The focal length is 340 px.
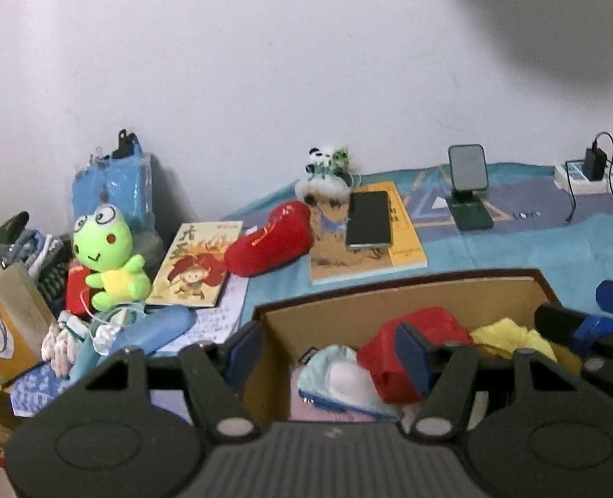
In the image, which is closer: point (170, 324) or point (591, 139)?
point (170, 324)

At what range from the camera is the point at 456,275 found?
1.106ft

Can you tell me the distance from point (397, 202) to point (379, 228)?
0.310 ft

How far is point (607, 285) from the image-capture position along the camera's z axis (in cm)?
12.8

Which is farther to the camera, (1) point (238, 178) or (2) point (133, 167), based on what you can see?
(1) point (238, 178)

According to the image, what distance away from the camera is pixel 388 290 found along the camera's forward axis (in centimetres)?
34.7

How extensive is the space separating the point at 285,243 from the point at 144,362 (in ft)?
1.52

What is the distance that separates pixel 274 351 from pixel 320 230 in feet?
0.93

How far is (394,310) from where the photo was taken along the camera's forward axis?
0.36m

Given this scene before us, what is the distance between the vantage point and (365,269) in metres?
0.51

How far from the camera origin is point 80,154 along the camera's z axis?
667mm

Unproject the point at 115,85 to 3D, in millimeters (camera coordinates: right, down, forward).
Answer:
(-410, -337, 568)

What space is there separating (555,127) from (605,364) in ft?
2.37

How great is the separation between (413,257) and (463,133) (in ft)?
0.99

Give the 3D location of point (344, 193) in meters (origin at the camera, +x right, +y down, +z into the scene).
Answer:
(0.071, -0.104, 0.634)

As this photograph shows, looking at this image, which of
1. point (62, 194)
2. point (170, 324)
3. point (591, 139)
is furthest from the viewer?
point (62, 194)

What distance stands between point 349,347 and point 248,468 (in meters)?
0.36

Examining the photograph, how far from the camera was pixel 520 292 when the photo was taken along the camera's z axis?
12.86 inches

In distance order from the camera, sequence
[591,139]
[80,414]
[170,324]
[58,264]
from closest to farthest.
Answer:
[80,414] → [170,324] → [591,139] → [58,264]

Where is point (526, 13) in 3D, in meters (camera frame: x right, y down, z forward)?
(0.398, -0.444, 0.415)

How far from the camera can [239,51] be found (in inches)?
21.02

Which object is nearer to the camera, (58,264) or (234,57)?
(234,57)

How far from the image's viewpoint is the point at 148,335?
0.47 metres
